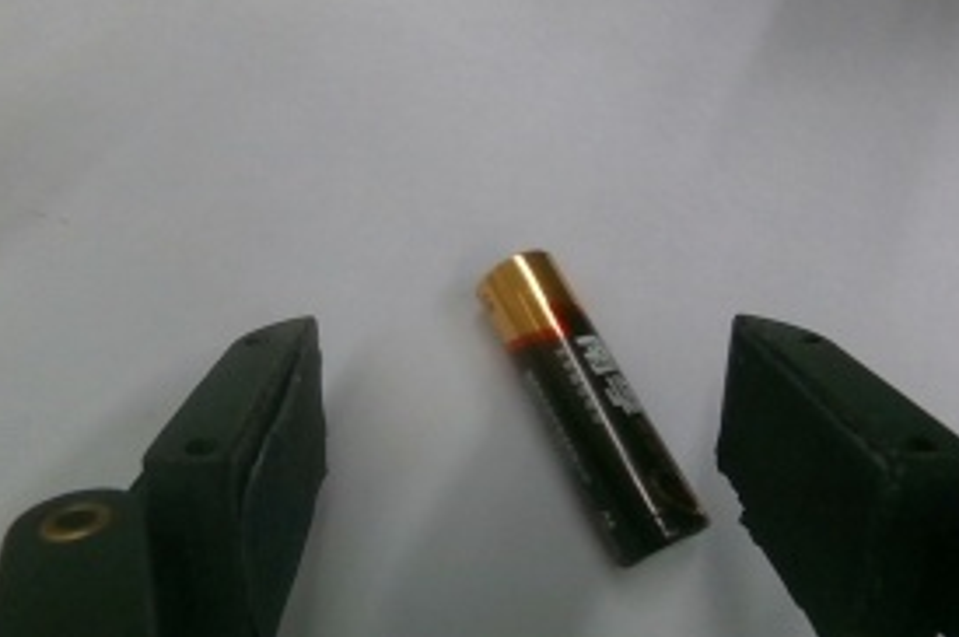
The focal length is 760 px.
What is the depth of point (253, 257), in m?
0.130
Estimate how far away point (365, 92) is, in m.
0.153
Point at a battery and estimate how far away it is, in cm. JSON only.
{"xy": [586, 407], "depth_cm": 11.2}
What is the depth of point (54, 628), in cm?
5.2
